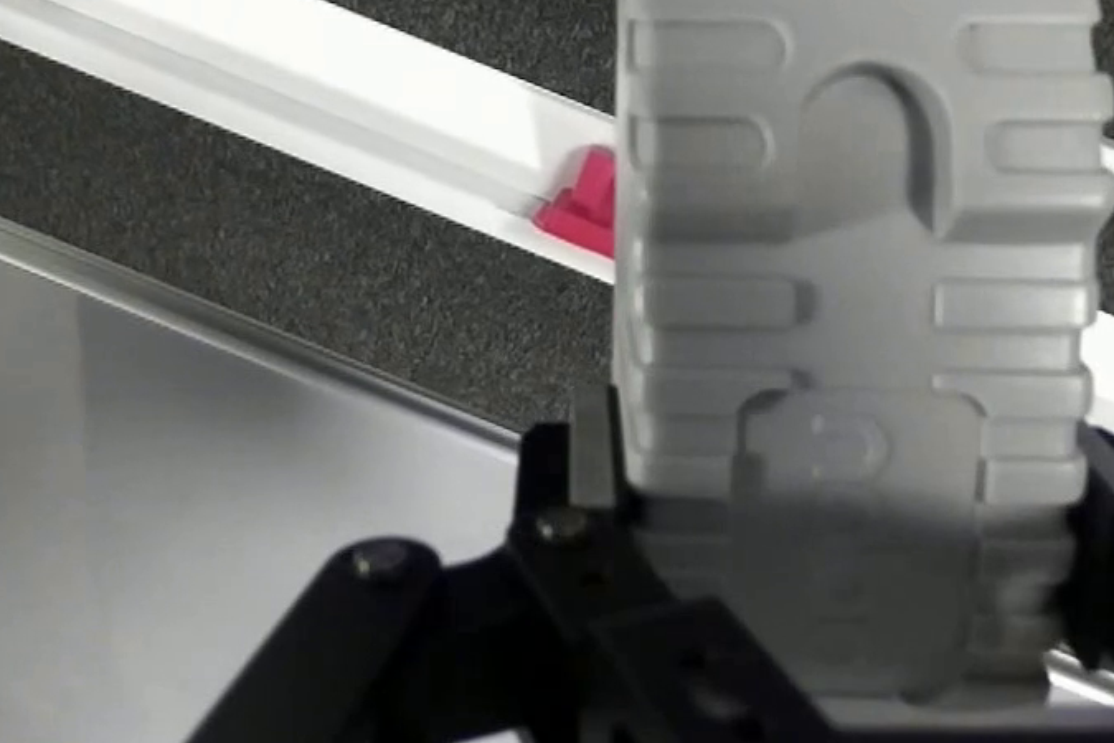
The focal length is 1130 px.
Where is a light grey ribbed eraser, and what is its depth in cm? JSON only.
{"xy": [867, 93], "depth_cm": 13.2}
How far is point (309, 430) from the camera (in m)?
0.517
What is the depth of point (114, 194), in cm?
170.1
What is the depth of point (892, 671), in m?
0.145
